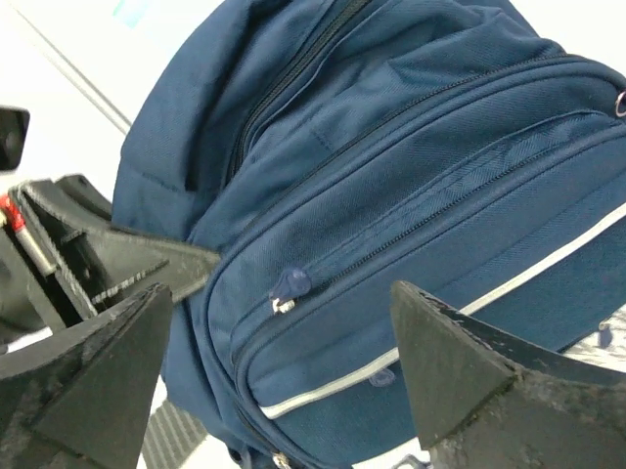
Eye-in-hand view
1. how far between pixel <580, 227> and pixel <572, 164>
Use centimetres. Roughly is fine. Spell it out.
three centimetres
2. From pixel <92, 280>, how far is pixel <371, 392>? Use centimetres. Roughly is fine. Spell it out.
seventeen centimetres
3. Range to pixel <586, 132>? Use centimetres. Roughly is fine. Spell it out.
nineteen centimetres
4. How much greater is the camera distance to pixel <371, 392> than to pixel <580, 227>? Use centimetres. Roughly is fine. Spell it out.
four centimetres
